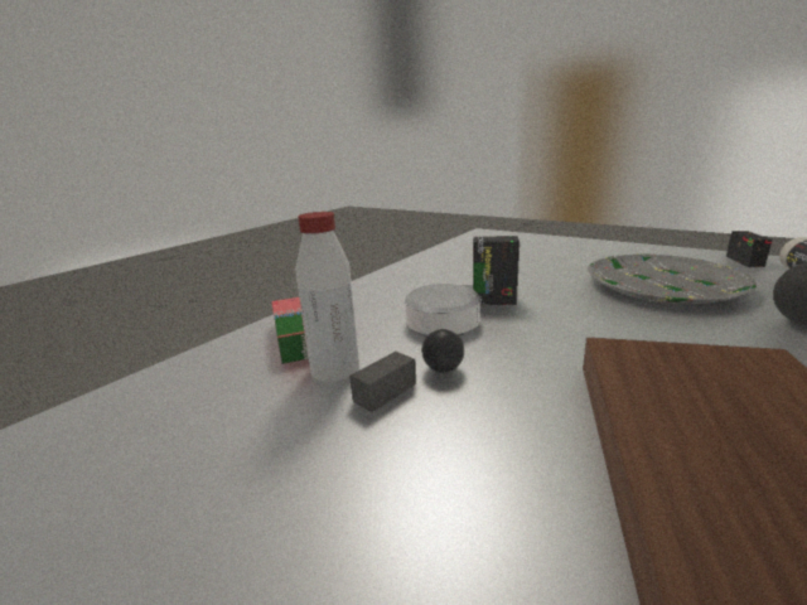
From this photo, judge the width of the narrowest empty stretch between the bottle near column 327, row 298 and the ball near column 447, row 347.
2.4 in.
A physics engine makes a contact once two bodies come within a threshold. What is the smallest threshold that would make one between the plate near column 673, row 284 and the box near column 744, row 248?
2.6 in.
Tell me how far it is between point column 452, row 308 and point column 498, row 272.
4.3 in.
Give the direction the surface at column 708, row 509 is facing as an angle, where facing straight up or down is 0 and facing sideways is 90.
0°.
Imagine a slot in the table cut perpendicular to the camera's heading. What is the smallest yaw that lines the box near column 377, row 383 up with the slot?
46°.
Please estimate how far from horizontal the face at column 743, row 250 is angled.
90°.
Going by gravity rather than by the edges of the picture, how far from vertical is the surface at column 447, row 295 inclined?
90°.
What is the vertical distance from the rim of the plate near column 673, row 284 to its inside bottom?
0.5 in.
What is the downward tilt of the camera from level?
22°.
